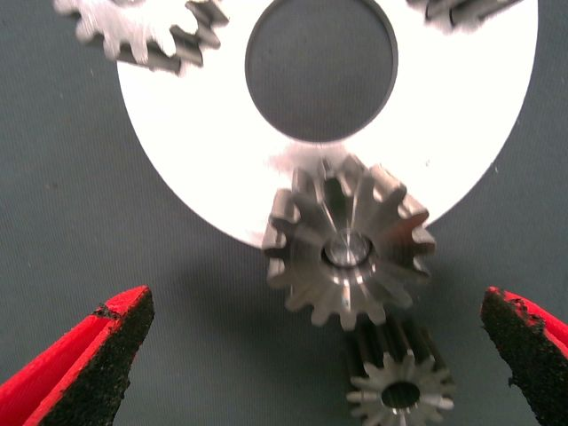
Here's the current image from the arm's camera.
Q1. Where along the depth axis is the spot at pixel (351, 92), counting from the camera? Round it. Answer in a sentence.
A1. The spot at pixel (351, 92) is at a depth of 0.12 m.

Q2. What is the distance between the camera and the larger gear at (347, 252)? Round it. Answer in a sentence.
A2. The distance between the camera and the larger gear at (347, 252) comes out to 0.10 m.

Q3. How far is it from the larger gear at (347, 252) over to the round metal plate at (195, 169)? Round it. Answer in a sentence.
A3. The Euclidean distance from the larger gear at (347, 252) to the round metal plate at (195, 169) measures 0.06 m.

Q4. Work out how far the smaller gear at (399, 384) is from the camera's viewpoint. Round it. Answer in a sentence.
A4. In camera coordinates, the smaller gear at (399, 384) has a depth of 0.14 m.

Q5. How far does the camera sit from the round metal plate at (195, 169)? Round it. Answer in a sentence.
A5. Along the camera's viewing axis, the round metal plate at (195, 169) is 0.13 m out.

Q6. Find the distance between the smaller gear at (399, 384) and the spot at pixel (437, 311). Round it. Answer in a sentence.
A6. As the crow flies, the smaller gear at (399, 384) to the spot at pixel (437, 311) is 0.04 m.

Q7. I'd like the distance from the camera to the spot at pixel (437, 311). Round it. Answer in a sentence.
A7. Measured from the camera, the spot at pixel (437, 311) is 0.15 m away.

